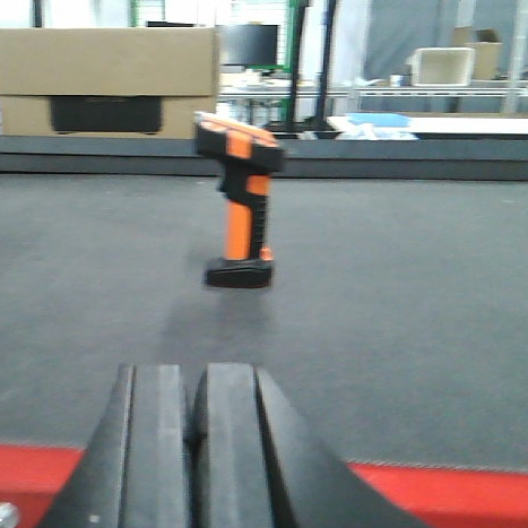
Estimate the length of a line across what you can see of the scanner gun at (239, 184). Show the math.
Actual size ≈ 17.0 cm
Edges: (239, 122), (239, 287)
Size in pixels = 287 − 122 = 165 px
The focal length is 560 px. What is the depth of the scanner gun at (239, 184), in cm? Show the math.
Distance from the camera = focal length × actual size ÷ size in pixels = 560 × 17.0 ÷ 165 = 57.7 cm
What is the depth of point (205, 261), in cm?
68.9
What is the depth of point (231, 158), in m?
0.526
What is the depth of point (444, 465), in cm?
34.0
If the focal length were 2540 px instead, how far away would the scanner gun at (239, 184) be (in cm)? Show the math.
Distance from the camera = focal length × actual size ÷ size in pixels = 2540 × 17.0 ÷ 165 = 261.7 cm
